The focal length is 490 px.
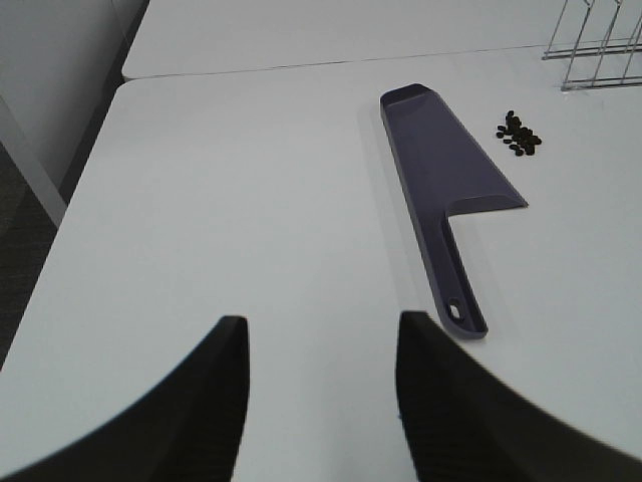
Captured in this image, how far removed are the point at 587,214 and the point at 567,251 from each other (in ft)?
0.18

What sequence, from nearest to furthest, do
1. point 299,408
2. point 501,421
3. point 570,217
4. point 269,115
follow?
point 501,421
point 299,408
point 570,217
point 269,115

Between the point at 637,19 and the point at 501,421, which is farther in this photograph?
the point at 637,19

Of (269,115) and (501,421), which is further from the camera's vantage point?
(269,115)

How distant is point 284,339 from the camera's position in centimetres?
39.4

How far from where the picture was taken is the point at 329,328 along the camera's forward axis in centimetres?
39.7

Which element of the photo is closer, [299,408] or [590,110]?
[299,408]

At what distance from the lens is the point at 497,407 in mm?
78

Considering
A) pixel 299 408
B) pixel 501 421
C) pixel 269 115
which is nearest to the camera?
pixel 501 421

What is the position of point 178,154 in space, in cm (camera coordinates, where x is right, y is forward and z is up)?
(-15.9, 55.8, 7.3)

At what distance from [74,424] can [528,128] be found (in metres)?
0.52

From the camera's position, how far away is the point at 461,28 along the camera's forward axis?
718 millimetres

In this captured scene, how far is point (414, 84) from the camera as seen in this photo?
60.6 centimetres

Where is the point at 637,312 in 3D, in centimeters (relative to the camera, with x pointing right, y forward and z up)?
(25.1, 39.4, -7.4)

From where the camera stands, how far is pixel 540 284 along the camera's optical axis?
415mm

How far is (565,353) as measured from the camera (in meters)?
0.37

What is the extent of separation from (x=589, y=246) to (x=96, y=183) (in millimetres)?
488

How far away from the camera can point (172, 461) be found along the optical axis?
0.213ft

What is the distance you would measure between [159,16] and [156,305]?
0.57 meters

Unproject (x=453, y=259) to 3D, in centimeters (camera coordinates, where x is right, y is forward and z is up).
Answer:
(11.8, 43.5, -3.5)

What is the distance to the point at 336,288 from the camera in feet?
1.39

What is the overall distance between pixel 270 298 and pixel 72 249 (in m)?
0.20

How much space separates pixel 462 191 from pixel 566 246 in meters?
0.11
